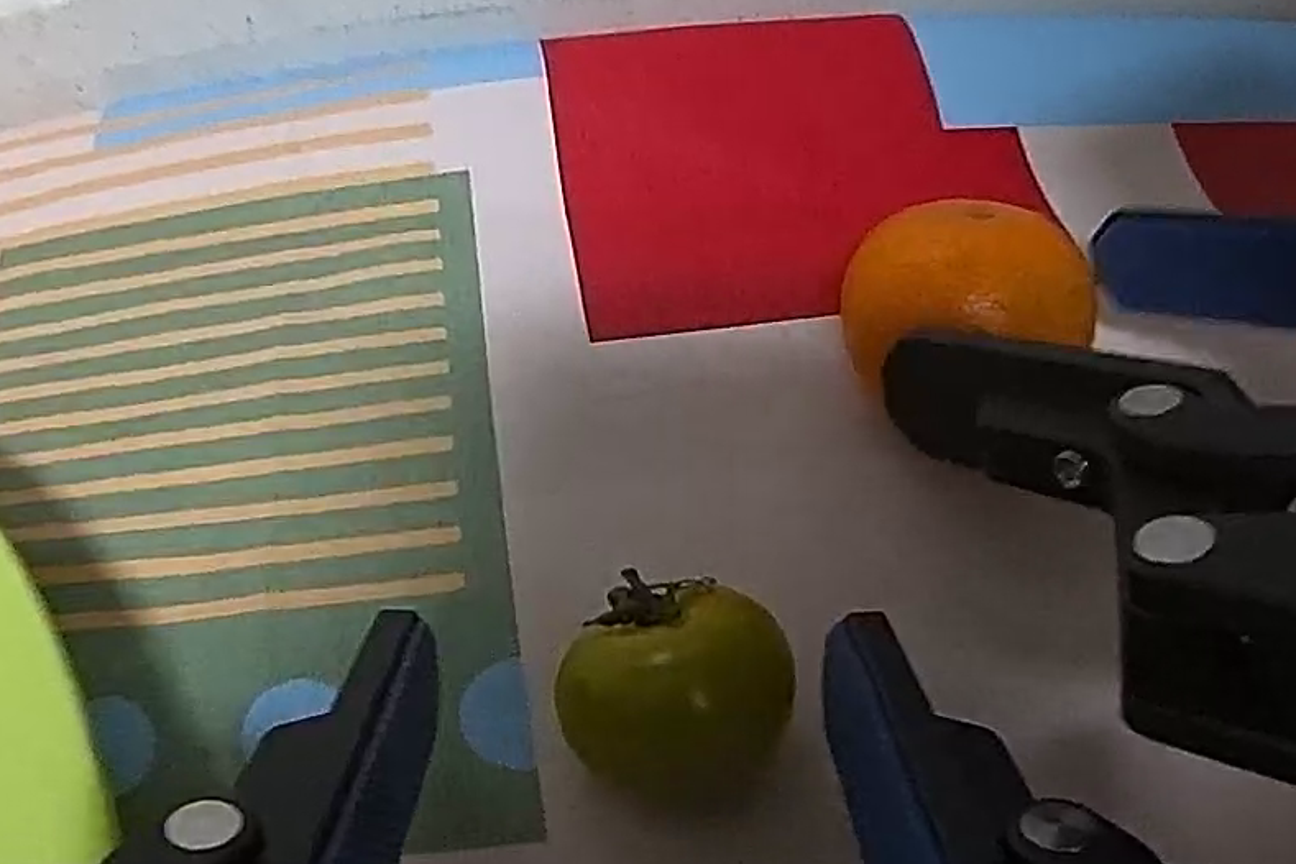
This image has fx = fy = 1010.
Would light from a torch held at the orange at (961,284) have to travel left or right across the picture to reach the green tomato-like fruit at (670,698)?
left
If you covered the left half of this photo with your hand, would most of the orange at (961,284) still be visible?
yes
